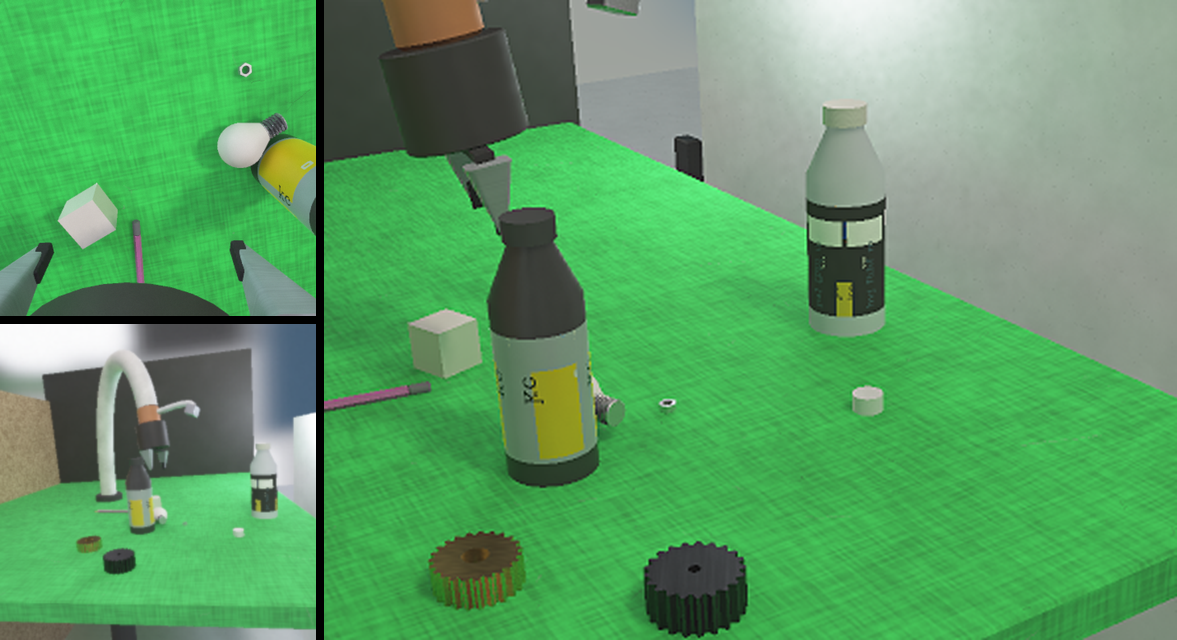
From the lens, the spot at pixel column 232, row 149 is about 214 mm away.
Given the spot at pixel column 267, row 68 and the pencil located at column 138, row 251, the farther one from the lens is the pencil located at column 138, row 251.
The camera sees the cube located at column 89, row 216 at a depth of 222 mm.
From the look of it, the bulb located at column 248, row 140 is 211 mm from the camera.
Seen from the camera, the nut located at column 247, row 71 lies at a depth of 226 mm.
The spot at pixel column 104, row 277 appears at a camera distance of 282 mm.
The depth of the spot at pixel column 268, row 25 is 218 mm.
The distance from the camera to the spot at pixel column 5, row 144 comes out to 230 mm.
